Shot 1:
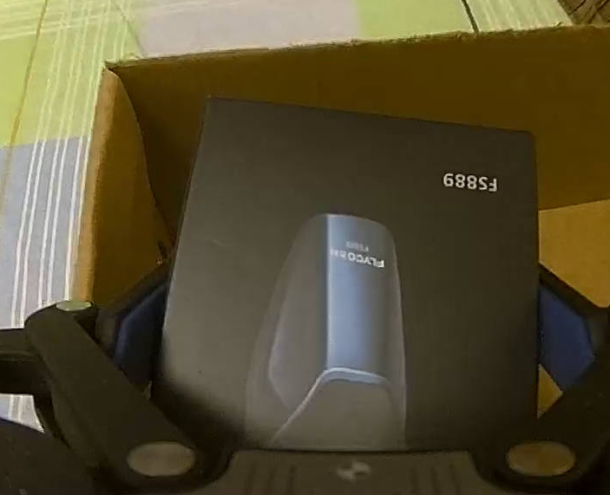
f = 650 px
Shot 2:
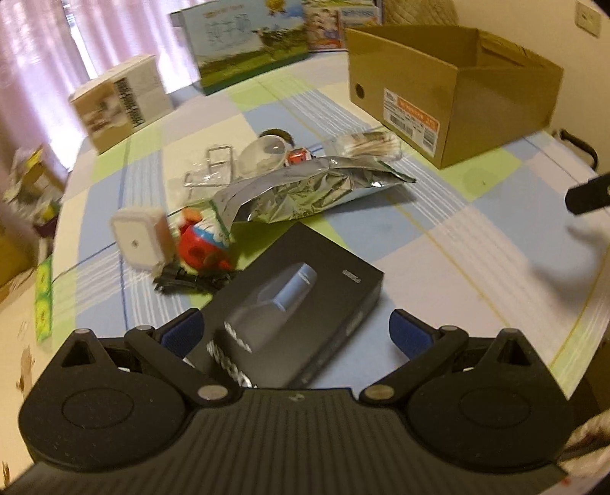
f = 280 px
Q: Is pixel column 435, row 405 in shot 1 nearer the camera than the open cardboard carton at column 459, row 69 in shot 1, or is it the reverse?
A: Pixel column 435, row 405 in shot 1
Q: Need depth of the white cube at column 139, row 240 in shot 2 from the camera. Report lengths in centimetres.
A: 22.3 cm
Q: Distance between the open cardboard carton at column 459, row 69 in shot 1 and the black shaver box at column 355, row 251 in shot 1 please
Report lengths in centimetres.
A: 12.6 cm
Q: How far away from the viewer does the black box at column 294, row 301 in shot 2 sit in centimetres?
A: 16.5 cm
